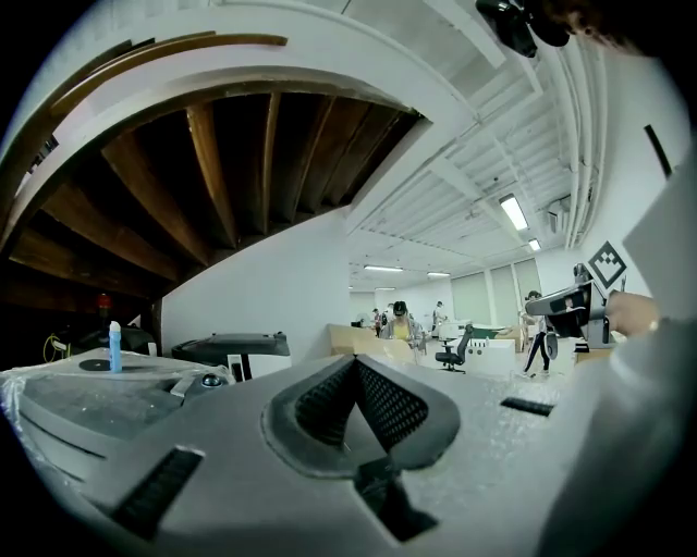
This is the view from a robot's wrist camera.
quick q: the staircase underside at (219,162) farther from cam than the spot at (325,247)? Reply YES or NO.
NO
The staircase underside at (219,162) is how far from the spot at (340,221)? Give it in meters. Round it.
1.38 meters
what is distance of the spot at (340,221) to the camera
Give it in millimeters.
1839 millimeters
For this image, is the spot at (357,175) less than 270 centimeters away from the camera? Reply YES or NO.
YES
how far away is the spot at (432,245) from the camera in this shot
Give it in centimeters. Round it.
338 centimeters
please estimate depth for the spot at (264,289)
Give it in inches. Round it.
52 inches
